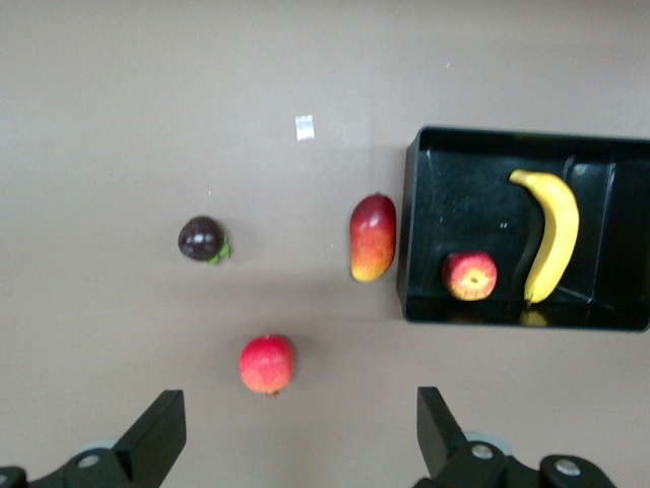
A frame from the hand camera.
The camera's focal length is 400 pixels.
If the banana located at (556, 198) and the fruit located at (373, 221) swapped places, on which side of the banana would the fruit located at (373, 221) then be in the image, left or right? right
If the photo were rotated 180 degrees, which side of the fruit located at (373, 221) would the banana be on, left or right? left
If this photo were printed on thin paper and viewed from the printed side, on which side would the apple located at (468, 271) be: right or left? right
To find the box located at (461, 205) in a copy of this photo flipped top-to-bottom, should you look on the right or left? right
